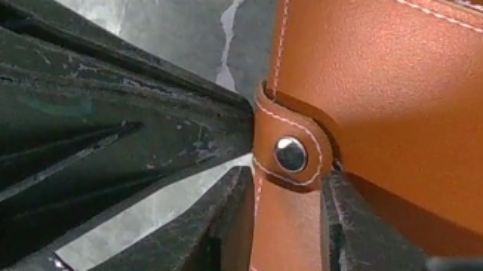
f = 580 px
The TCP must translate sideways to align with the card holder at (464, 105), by 0.036 meters right.
